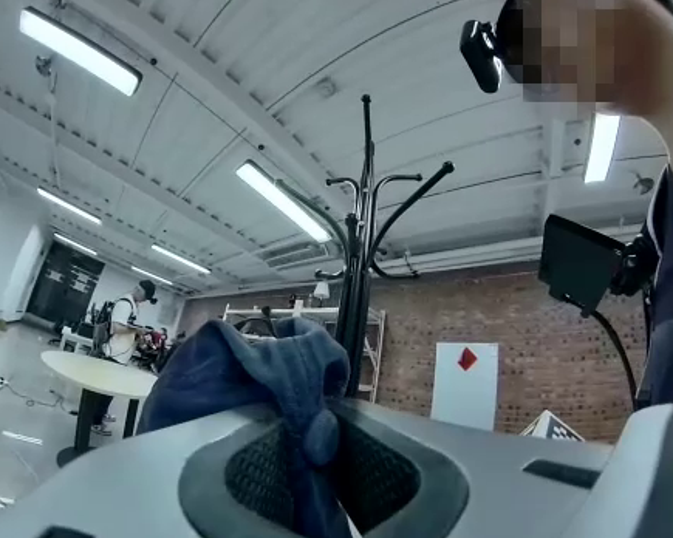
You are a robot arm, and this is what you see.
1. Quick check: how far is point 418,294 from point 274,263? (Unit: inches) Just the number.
85.3
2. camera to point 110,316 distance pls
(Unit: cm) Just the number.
149.5
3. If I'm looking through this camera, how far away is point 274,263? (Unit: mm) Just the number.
3592
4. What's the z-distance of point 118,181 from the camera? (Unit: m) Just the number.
2.307
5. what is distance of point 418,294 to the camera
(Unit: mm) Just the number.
2872
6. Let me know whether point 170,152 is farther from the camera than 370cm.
no
